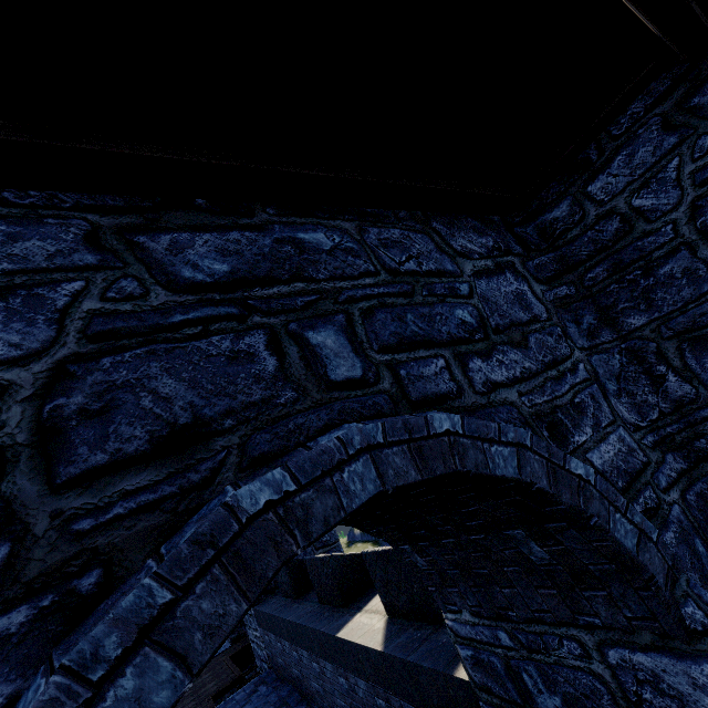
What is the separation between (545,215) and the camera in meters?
3.42

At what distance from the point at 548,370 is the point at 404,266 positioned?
1.28 meters

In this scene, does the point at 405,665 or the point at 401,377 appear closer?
the point at 401,377

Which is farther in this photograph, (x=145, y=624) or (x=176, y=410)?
(x=176, y=410)

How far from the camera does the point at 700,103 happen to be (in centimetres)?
252

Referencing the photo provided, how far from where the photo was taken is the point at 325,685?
6.67 meters

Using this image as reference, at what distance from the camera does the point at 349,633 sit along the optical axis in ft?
18.4

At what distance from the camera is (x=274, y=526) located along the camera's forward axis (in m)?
1.20

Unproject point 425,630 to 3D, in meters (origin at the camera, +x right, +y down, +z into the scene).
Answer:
(0.93, 3.58, 4.59)

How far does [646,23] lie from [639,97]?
652 millimetres

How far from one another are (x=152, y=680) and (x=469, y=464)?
1361 millimetres

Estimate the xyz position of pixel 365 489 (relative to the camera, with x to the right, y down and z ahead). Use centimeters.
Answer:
(5, 54, 140)

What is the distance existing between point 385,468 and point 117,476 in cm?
96

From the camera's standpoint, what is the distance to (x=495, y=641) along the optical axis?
9.55ft

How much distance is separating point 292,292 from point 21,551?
1371mm

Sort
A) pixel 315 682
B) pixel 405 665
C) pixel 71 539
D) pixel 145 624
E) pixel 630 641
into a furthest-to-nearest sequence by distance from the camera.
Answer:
pixel 315 682 → pixel 405 665 → pixel 630 641 → pixel 71 539 → pixel 145 624

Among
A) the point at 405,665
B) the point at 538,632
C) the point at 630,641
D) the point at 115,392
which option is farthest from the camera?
the point at 405,665

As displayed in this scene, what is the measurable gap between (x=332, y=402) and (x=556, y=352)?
6.53ft

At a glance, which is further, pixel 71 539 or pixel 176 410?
pixel 176 410

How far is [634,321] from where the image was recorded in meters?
3.02

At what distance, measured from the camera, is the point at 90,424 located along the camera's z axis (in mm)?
1192

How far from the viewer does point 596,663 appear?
2.24m

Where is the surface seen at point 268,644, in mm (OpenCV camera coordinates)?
(-2420, 8197, 9992)
